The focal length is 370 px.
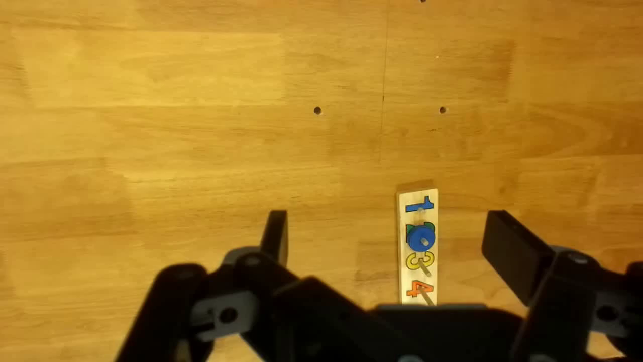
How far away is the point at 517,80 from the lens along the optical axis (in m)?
0.482

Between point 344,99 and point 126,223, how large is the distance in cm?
30.7

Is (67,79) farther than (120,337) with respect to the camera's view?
No

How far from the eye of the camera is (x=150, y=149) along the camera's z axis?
0.431m

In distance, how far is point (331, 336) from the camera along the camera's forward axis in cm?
7.8

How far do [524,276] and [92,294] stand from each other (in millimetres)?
511

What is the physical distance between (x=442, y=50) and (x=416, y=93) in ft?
0.194

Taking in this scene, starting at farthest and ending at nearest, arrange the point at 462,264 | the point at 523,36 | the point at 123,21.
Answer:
the point at 462,264 > the point at 523,36 > the point at 123,21

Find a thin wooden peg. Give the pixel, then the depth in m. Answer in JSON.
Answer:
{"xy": [424, 242], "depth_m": 0.500}

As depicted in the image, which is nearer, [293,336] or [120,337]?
[293,336]

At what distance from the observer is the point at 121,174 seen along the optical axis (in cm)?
43.3

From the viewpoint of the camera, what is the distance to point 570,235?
569mm

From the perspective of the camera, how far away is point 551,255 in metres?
0.126

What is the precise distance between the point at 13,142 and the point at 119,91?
12.8 centimetres

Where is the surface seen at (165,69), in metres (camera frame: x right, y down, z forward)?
(-0.173, -0.126, 0.408)

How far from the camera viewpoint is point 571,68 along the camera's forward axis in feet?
1.606

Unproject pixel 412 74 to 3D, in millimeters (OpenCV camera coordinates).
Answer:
(112, -133, 456)

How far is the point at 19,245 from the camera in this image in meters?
0.440
